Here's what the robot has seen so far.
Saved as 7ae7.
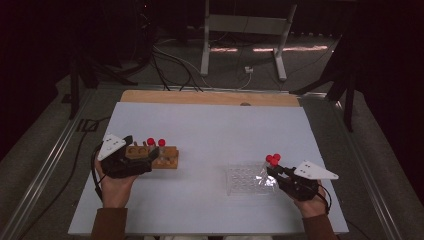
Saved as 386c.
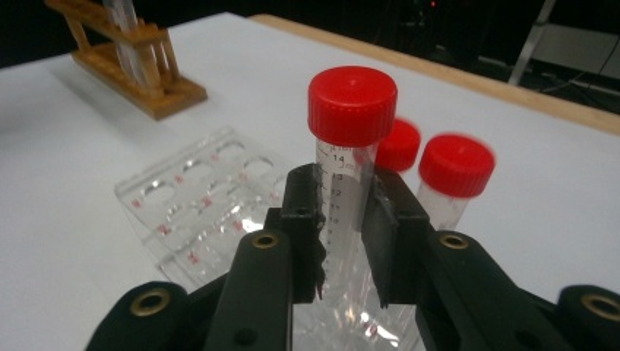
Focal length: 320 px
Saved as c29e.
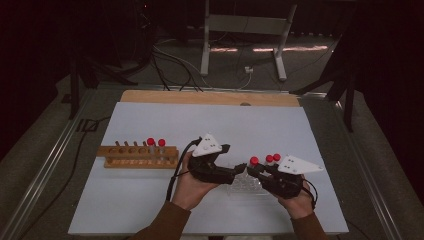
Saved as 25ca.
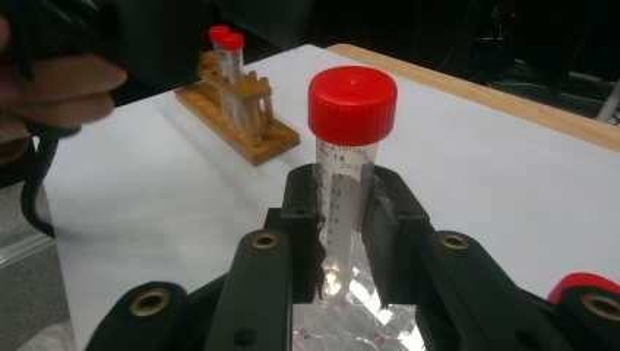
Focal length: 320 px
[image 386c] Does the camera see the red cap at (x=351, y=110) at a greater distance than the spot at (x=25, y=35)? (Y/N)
N
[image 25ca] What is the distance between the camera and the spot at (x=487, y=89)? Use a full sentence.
The photo places the spot at (x=487, y=89) at a depth of 50.6 centimeters.
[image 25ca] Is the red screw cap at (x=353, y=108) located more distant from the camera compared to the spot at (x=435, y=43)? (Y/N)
N
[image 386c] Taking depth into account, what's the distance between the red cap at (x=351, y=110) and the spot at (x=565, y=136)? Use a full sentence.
A string stretched from the red cap at (x=351, y=110) to the spot at (x=565, y=136) would measure 36.7 centimeters.
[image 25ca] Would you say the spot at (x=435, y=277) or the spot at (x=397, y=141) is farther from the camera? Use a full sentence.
When the spot at (x=435, y=277) and the spot at (x=397, y=141) are compared by camera distance, the farther is the spot at (x=397, y=141).
